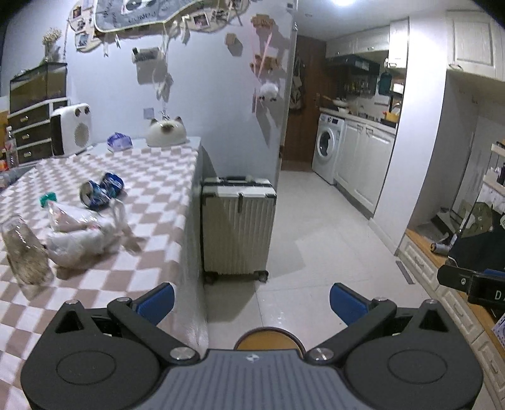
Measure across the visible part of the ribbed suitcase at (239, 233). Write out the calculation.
Physical span ~ 52.7 cm
Edge pixels: (239, 177), (239, 274)
Span in the image = 274 - 177 = 97 px
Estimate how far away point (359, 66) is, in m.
2.09
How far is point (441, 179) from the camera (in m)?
1.32
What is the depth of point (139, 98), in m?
0.93
